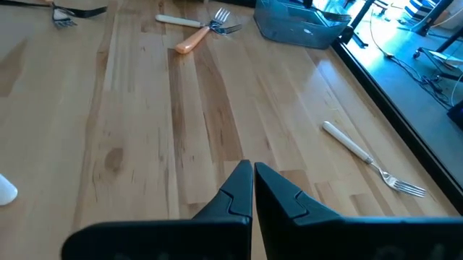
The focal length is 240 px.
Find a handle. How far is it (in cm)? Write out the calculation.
Location: (328, 127)
Opposite edges: (323, 122), (371, 162)
Apparent size = sqrt((371 - 323)**2 + (162 - 122)**2) = 62 px
Actual size ~ 9.3 cm
Depth = focal length * actual size / apparent size = 240 * 9.3 / 62 = 36.0 cm
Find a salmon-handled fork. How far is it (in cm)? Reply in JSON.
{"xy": [185, 46], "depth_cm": 40.0}
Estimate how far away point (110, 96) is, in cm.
30.6
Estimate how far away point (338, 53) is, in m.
0.576
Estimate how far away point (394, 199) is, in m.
0.330
